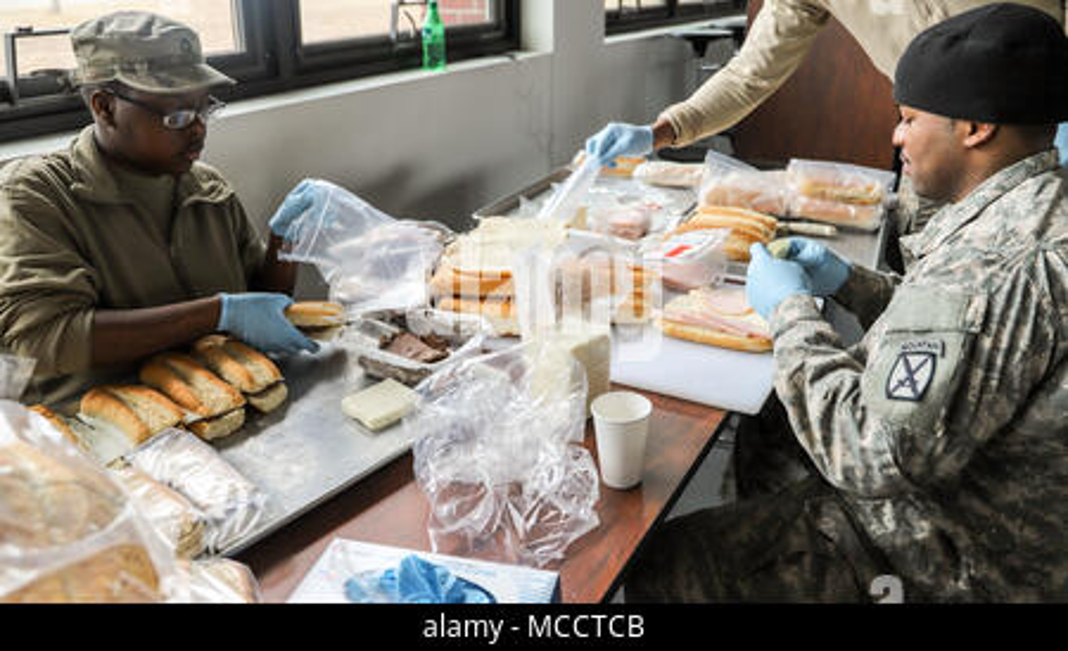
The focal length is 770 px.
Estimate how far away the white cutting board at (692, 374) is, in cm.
145.7
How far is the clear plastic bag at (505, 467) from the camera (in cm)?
111.6
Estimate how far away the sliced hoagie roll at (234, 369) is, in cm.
131.3
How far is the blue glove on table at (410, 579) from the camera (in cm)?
84.4
